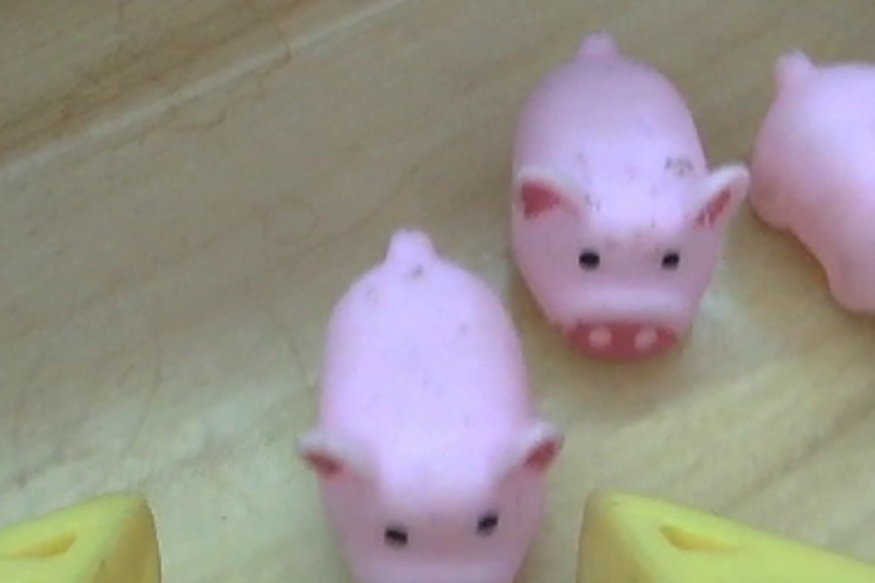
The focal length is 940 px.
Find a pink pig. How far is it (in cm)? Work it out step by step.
Pixel: (432, 453)
Edge pixels: (321, 475), (528, 386)
Apparent span = sqrt((528 - 321)^2 + (475 - 386)^2) = 225 px
Real span: about 2.9 cm
Depth = focal length * real span / apparent span = 940 * 2.9 / 225 = 12.1 cm
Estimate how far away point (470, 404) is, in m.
0.12
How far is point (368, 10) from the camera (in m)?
0.20
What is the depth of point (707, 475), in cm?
13.4
